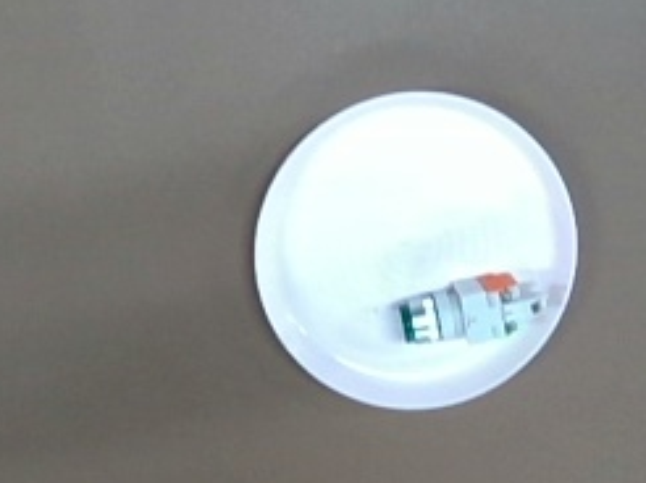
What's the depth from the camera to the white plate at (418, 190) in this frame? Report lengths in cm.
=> 58.6
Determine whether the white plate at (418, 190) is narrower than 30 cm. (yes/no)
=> yes
